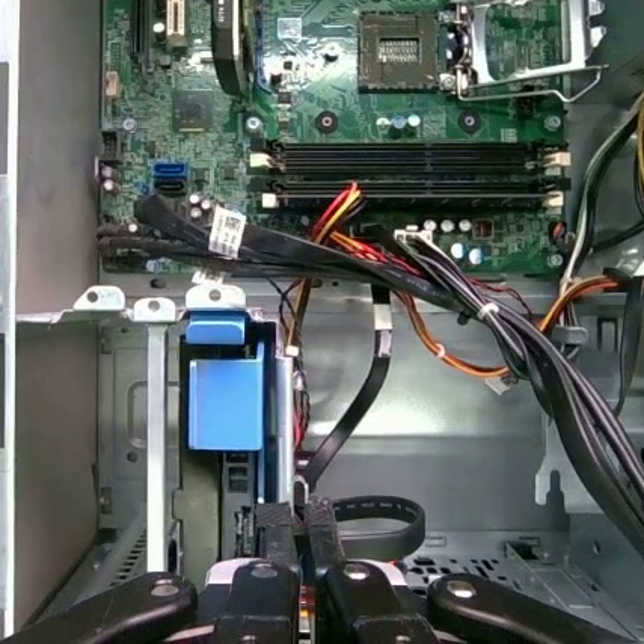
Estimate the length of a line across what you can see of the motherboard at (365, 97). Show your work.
Physical size ~ 23.5 cm
Edges: (101, 97), (552, 97)
Size in pixels = 552 - 101 = 451 px
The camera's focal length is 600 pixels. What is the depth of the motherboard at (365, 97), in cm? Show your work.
Distance from the camera = focal length * physical size / size in pixels = 600 * 23.5 / 451 = 31.3 cm
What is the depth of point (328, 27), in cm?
31.7
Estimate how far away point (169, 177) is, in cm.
31.2
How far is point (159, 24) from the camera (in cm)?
30.9
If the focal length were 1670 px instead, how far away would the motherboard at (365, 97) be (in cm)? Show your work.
Distance from the camera = focal length * physical size / size in pixels = 1670 * 23.5 / 451 = 87.0 cm
